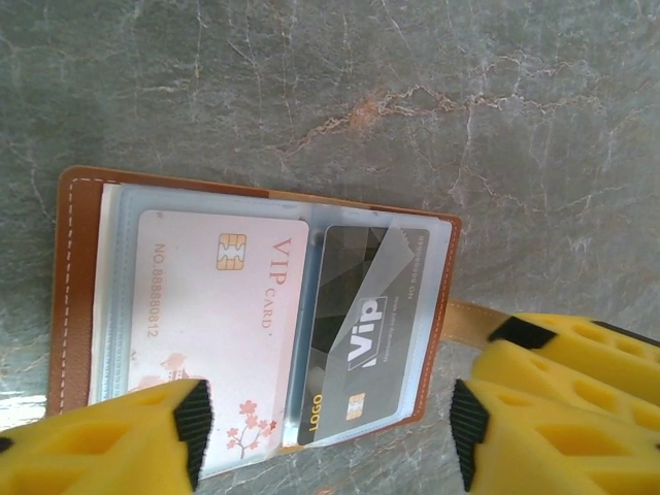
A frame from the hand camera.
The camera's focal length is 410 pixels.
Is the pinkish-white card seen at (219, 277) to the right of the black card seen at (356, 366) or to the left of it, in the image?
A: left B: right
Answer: A
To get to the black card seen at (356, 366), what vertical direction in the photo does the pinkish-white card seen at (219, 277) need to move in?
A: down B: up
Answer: A
